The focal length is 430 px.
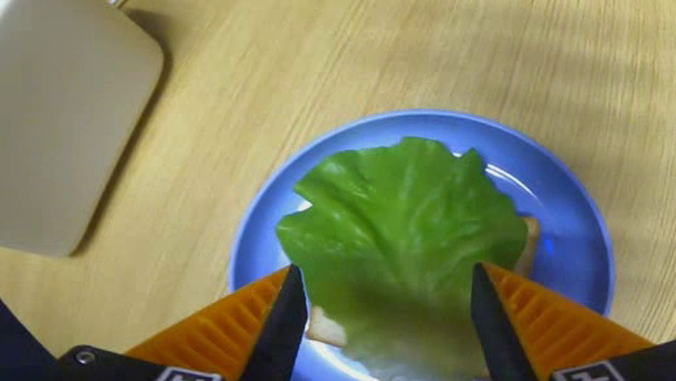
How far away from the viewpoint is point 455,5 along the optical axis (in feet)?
0.901

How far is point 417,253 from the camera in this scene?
0.214 meters

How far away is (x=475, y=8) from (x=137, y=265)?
33.6 cm

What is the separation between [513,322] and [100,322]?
32.9 centimetres

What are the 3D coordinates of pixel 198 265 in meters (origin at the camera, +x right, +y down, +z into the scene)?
(-0.098, 0.063, 0.289)

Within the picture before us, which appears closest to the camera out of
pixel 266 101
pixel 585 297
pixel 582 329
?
pixel 582 329

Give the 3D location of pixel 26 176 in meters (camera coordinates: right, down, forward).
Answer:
(-0.218, 0.004, 0.244)

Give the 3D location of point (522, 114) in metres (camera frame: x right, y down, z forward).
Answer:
(0.114, -0.051, 0.245)

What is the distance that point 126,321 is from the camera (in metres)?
0.298

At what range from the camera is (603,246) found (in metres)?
0.187

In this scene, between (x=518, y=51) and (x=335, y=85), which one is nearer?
(x=518, y=51)

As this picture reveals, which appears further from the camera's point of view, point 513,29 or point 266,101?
point 266,101

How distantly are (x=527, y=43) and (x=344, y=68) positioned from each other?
130mm

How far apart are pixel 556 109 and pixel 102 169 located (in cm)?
33.5

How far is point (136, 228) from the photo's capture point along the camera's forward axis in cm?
31.1

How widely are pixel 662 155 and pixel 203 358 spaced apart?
26.6 cm

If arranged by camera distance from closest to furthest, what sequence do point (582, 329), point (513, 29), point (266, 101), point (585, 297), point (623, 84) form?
point (582, 329) → point (585, 297) → point (623, 84) → point (513, 29) → point (266, 101)

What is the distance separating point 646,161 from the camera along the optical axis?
0.213 metres

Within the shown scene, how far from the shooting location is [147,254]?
0.303 meters

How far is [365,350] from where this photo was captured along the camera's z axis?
0.218m

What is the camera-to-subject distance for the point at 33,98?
0.736 ft

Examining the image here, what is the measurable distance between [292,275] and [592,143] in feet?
0.646

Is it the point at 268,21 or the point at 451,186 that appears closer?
the point at 451,186
